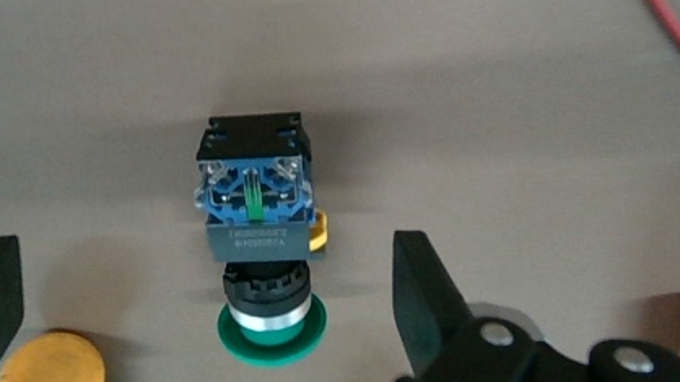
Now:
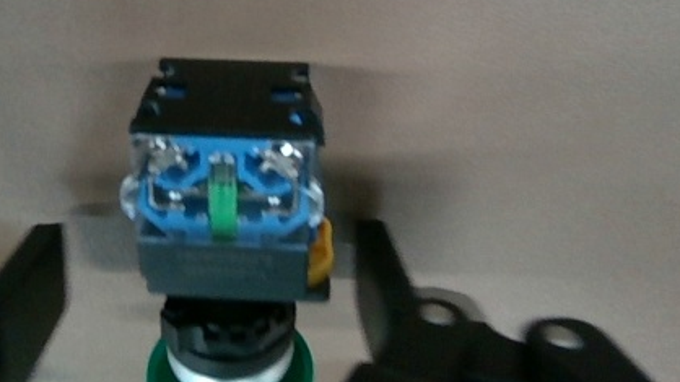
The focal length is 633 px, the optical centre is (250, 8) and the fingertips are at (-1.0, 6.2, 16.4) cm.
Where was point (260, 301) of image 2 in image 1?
[283, 261]
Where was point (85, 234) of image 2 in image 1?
[172, 240]
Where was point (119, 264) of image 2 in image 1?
[197, 260]
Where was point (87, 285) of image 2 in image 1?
[176, 279]
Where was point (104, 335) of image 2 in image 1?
[189, 317]
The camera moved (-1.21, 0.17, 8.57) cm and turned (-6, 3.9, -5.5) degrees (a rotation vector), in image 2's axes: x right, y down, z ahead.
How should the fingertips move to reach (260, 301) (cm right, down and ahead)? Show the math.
Match in image 1: (283, 261)
Lens distortion: small
Without the rotation = (283, 261) rotated by (6, -3.9, 5.5) degrees = (219, 187)
Disparity in y = 187 − 301 = -114 px
Pixels from centre = 187 − 8 = 179 px
Depth = (focal length × move down − pixels from centre × move ahead) ÷ disparity = (633 × 0.17 − 179 × 8.57) ÷ (-114) = (107.61 − 1534.03) ÷ (-114) = -1426.42 ÷ (-114) = 12.5 cm
Right of the camera = (x − centre x) × depth ÷ focal length = (260 − 250) × 12.5 ÷ 633 = 0.2 cm
Down from the camera = (y − centre y) × depth ÷ focal length = (301 − 8) × 12.5 ÷ 633 = 5.8 cm
Offset = (right, down, depth) − fingertips = (0.2, 5.8, 12.5) − (-1.0, 6.2, 16.4) = (1.2, -0.4, -3.9) cm
Would closing now pinch that exact spot? maybe
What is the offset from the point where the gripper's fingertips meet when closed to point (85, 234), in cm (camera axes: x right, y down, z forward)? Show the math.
Match in image 1: (172, 240)
Lens distortion: small
Without the rotation = (172, 240) rotated by (6, -3.9, 5.5) degrees = (113, 159)
Disparity in y = 159 − 234 = -75 px
Pixels from centre = 159 − 8 = 151 px
Depth = (focal length × move down − pixels from centre × move ahead) ÷ disparity = (633 × 0.17 − 151 × 8.57) ÷ (-75) = (107.61 − 1294.07) ÷ (-75) = -1186.46 ÷ (-75) = 15.8 cm
Right of the camera = (x − centre x) × depth ÷ focal length = (85 − 250) × 15.8 ÷ 633 = -4.1 cm
Down from the camera = (y − centre y) × depth ÷ focal length = (234 − 8) × 15.8 ÷ 633 = 5.6 cm
Offset = (right, down, depth) − fingertips = (-4.1, 5.6, 15.8) − (-1.0, 6.2, 16.4) = (-3.1, -0.6, -0.6) cm
Would closing now pinch that exact spot? maybe
